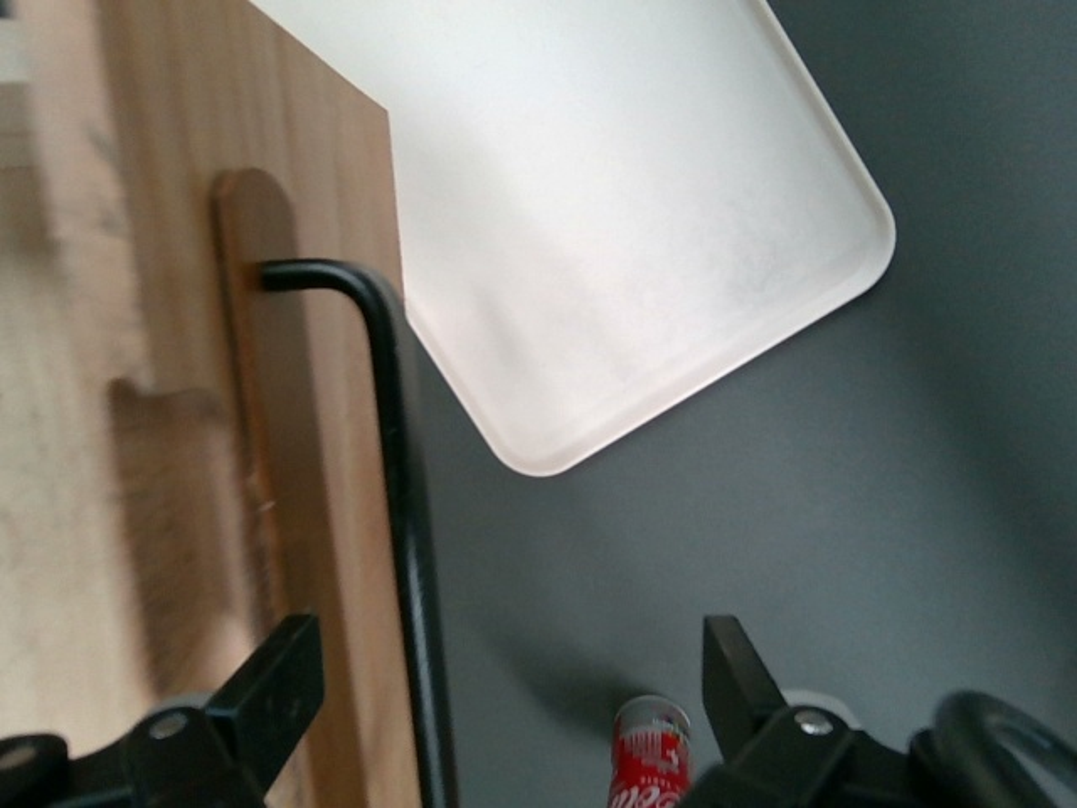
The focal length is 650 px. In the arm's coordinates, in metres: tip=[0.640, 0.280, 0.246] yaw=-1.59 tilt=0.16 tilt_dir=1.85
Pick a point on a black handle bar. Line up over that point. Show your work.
Black handle bar: pixel (409, 571)
Where the gripper would land: (594, 417)
Gap right in the image ≈ -0.020 m
Gap up in the image ≈ 0.017 m (as if seen from straight overhead; perspective puts the point's pixel below the landing spot)
Image right, in the arm's axes = (cos(yaw), sin(yaw)) = (cos(-1.59), sin(-1.59)) = (-0.019, -1.000)
Image up, in the arm's axes = (-sin(yaw), cos(yaw)) = (1.000, -0.019)
Move = gap right × image right + gap up × image up = -0.020 × (-0.019, -1.000) + 0.017 × (1.000, -0.019) = (0.017, 0.020) m
New position = tip + move = (0.640, 0.280) + (0.017, 0.020) = (0.657, 0.300) m
Distance to move = √(0.017² + 0.020²) = 0.026 m
Lined up before the move (within 0.02 m)? 0.026 ≥ 0.02, so no
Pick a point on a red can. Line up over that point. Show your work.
Red can: pixel (650, 756)
Where the gripper would land: (594, 417)
Gap right in the image ≈ 0.037 m
Gap up in the image ≈ -0.203 m
Image right, in the arm's axes = (cos(yaw), sin(yaw)) = (cos(-1.59), sin(-1.59)) = (-0.019, -1.000)
Image up, in the arm's axes = (-sin(yaw), cos(yaw)) = (1.000, -0.019)
Move = gap right × image right + gap up × image up = 0.037 × (-0.019, -1.000) + (-0.203) × (1.000, -0.019) = (-0.204, -0.033) m
New position = tip + move = (0.640, 0.280) + (-0.204, -0.033) = (0.436, 0.247) m
Distance to move = √((-0.204)² + (-0.033)²) = 0.207 m
Lined up before the move (within 0.02 m)? 0.207 ≥ 0.02, so no
